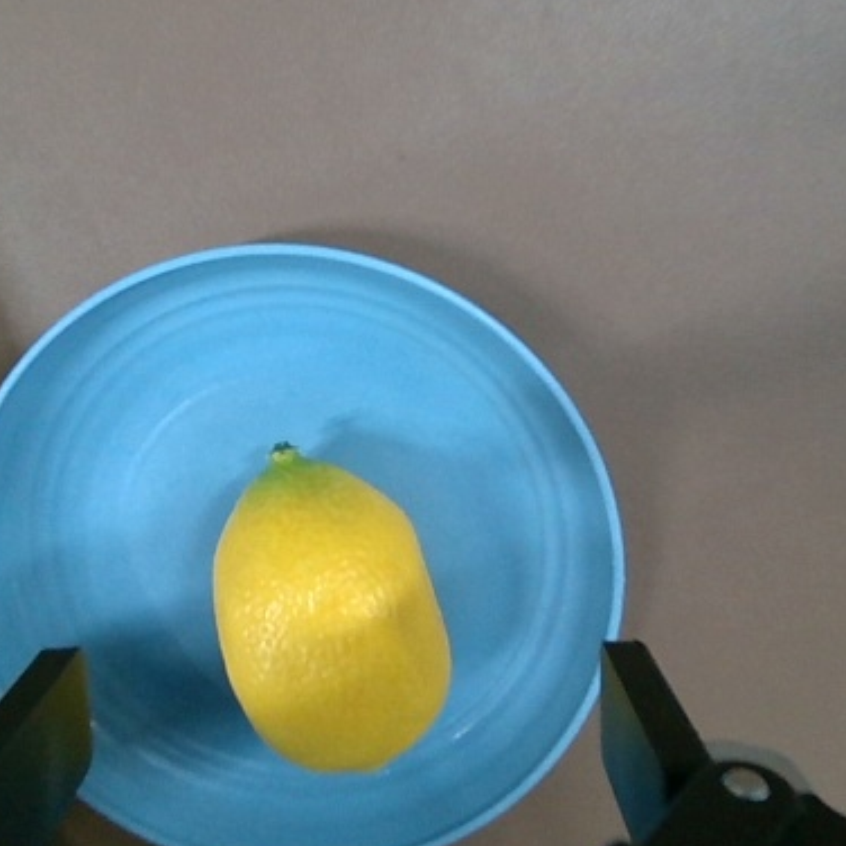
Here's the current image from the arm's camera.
Moving the blue plate near (x=109, y=473) away from the photo's centre by pulling: which side is the puller on, right or left? Left
Which of the image's two halves, left or right, should you print if you want the part of the blue plate near (x=109, y=473) out of the print? Right
